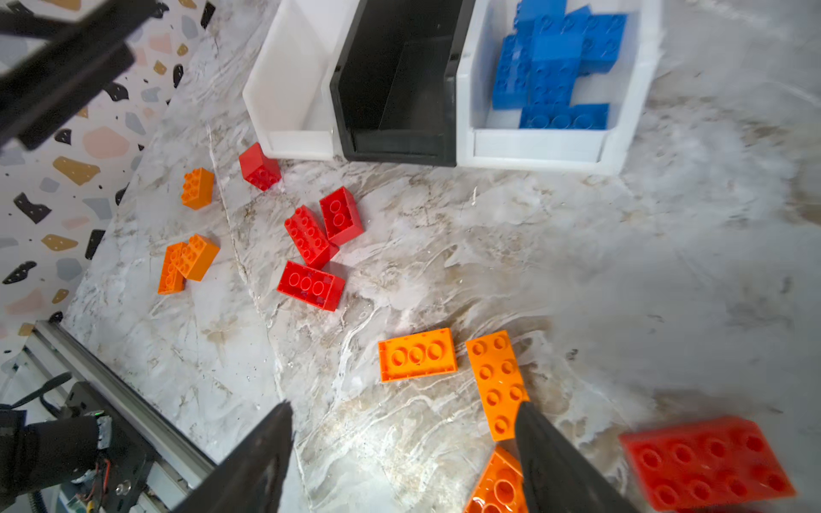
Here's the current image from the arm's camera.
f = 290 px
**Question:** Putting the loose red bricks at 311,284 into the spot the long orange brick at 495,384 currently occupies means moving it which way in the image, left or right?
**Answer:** right

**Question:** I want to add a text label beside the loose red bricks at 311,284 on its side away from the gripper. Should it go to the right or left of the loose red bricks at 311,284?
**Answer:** left

